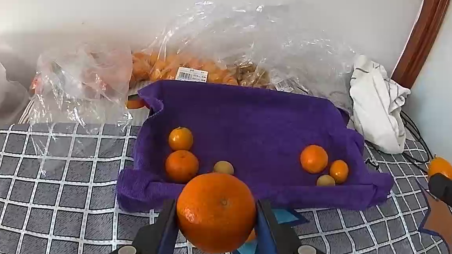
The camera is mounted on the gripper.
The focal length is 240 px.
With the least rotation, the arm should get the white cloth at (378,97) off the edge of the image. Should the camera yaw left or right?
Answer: left
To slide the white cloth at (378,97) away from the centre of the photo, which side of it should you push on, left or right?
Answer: left
